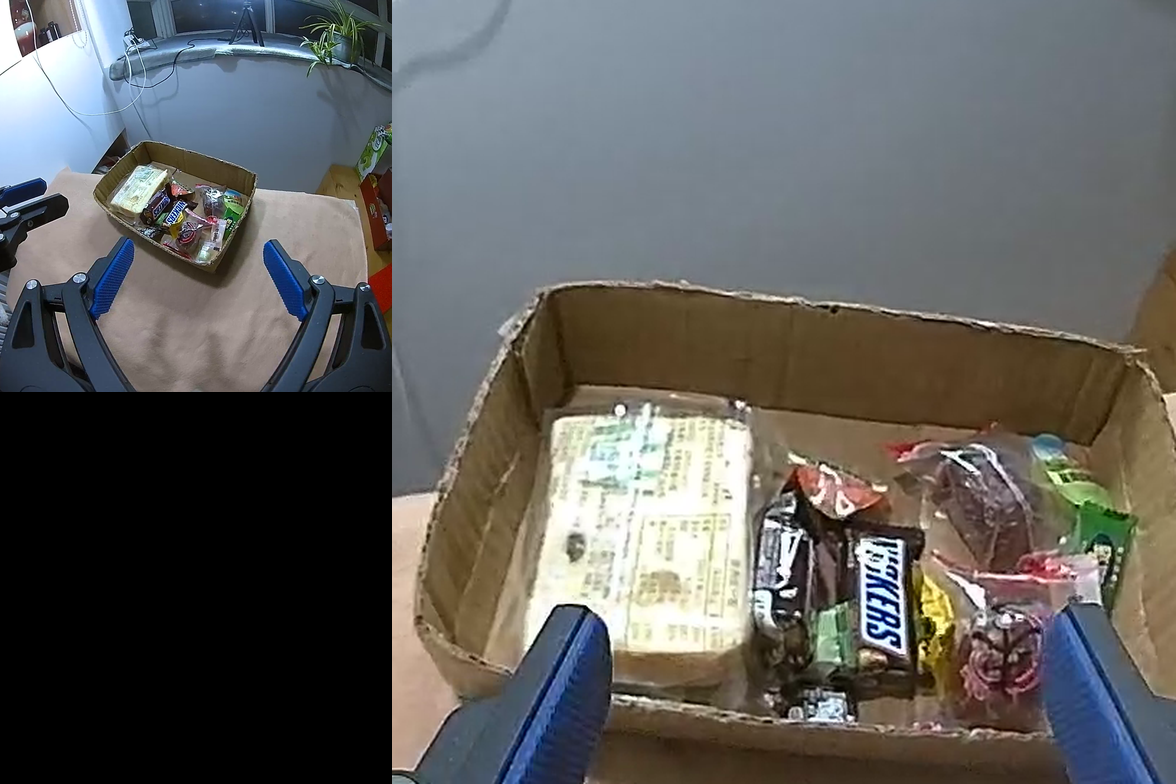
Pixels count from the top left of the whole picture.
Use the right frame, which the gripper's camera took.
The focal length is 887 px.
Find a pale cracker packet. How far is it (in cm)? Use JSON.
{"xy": [644, 545], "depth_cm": 30.1}
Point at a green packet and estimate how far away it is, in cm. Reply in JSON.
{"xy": [1098, 531], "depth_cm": 33.5}
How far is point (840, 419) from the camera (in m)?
0.395
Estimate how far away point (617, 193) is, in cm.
72.2
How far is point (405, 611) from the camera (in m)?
0.313
